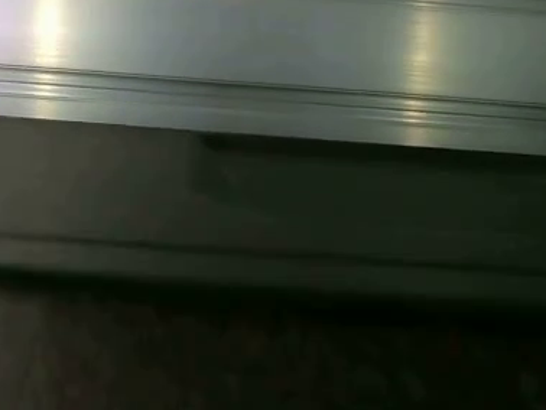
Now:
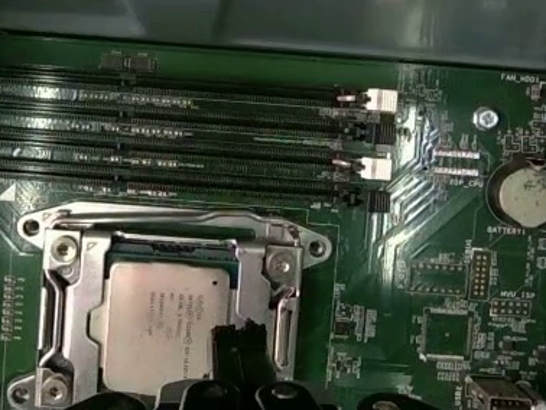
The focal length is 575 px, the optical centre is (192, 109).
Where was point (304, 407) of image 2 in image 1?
on the gripper
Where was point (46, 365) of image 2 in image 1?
out of view
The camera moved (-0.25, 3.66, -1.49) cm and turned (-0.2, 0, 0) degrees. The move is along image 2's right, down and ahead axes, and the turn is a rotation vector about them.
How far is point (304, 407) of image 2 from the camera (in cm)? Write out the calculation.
Same point in image 1: it moves with the camera, so can't triangulate
Depth by eye ≈ 10.8 cm
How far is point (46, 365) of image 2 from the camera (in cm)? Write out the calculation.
Same point in image 1: out of view, so can't triangulate
Depth by eye ≈ 18.4 cm
